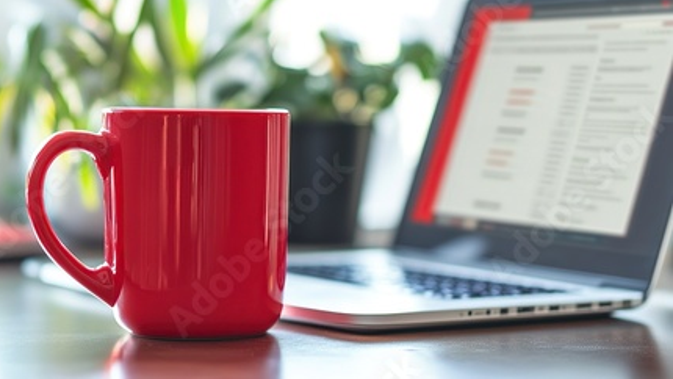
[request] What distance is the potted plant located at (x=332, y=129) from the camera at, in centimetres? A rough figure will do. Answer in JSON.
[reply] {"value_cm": 140}
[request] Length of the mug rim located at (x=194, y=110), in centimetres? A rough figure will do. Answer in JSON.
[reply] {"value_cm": 9}
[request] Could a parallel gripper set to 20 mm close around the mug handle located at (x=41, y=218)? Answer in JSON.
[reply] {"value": false}
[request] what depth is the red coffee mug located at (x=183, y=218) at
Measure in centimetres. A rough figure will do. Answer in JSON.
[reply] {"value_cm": 91}
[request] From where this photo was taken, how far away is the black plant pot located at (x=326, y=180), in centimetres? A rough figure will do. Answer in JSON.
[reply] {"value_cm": 141}
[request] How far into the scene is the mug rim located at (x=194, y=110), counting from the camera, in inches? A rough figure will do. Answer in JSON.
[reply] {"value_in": 36}
